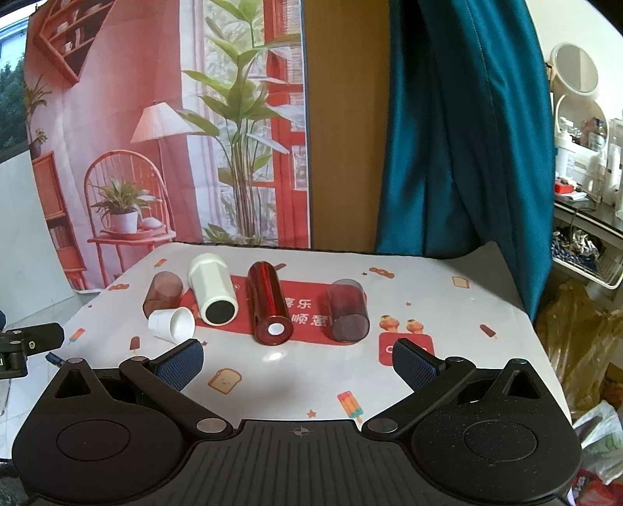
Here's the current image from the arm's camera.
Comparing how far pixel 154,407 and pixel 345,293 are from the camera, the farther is pixel 345,293.
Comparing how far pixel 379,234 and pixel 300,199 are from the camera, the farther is pixel 300,199.
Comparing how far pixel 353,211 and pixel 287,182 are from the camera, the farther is pixel 287,182.
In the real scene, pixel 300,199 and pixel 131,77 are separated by seventy-six centimetres, point to point.
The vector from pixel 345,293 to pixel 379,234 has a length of thirty centimetres.
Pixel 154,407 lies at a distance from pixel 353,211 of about seventy-eight centimetres.
